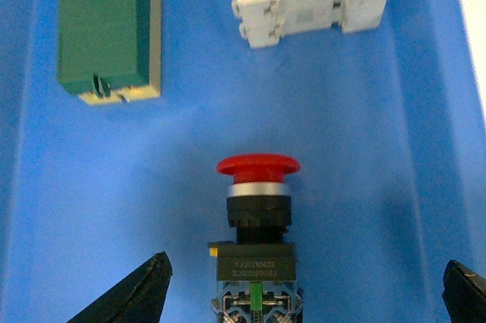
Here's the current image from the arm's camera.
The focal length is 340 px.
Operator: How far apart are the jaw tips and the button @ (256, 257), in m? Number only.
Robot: 0.036
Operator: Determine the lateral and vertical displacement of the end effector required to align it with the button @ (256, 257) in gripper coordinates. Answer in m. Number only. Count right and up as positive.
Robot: -0.014, -0.022
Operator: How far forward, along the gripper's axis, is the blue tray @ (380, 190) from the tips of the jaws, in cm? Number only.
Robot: 6.7
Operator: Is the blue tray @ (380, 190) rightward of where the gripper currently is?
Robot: yes
